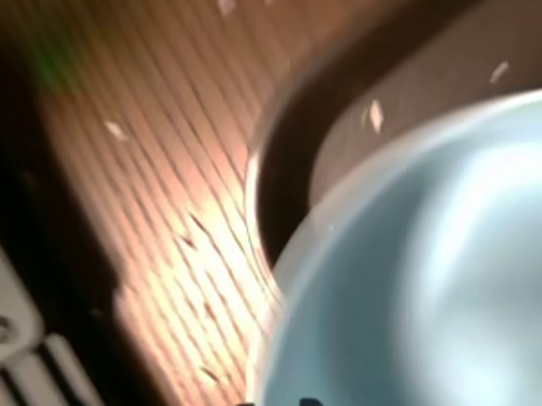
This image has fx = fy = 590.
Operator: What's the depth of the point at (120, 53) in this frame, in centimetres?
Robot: Roughly 18.9 centimetres from the viewpoint.
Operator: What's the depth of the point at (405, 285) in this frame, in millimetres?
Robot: It's 140 millimetres away.
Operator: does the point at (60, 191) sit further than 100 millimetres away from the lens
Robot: yes
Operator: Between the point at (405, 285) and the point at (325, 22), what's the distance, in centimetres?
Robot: Looks like 7.7 centimetres.
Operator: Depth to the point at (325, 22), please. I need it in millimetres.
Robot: Estimated at 167 millimetres.
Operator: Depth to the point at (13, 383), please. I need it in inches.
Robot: Around 7.8 inches.
